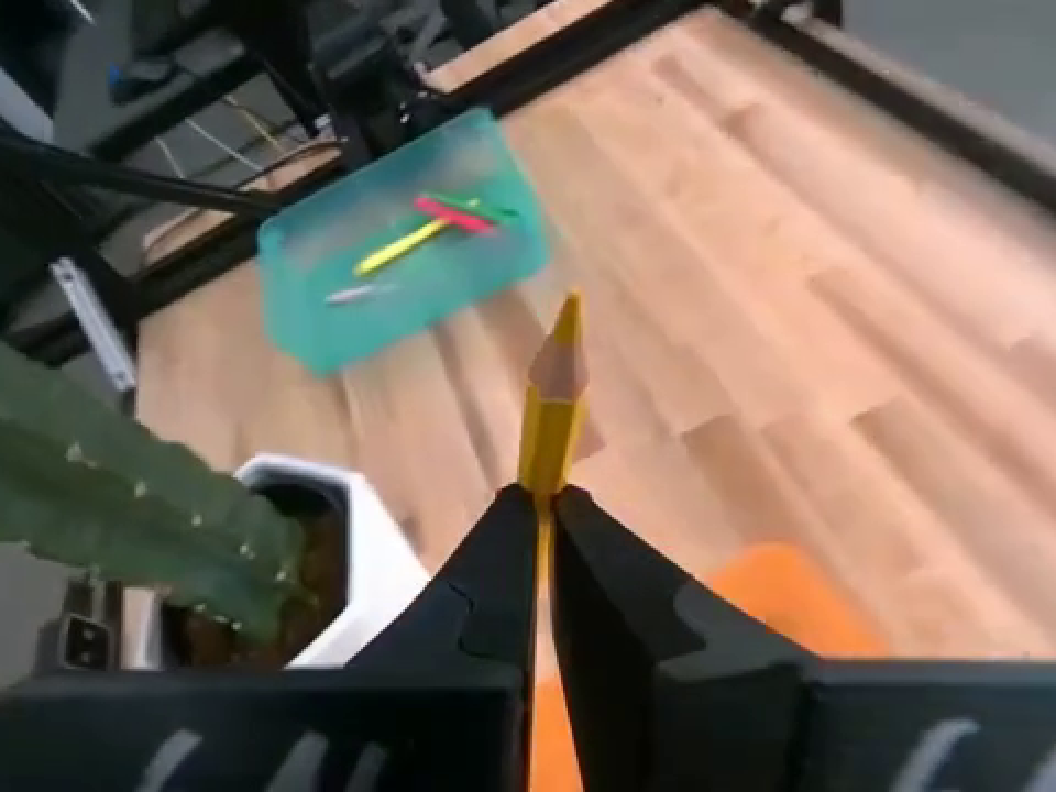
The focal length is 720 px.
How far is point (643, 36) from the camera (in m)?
0.778
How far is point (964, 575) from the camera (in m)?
0.362
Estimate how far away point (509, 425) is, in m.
0.534
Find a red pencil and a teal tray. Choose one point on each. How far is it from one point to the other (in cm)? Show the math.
Red pencil: at (445, 212), depth ≈ 70.7 cm
Teal tray: at (357, 216), depth ≈ 74.0 cm
Offset across the image ≈ 9.3 cm
Depth offset = 74.0 − 70.7 = 3.3 cm
Distance = √(offset across the image² + depth offset²) = √(9.3² + 3.3²) = 9.9 cm
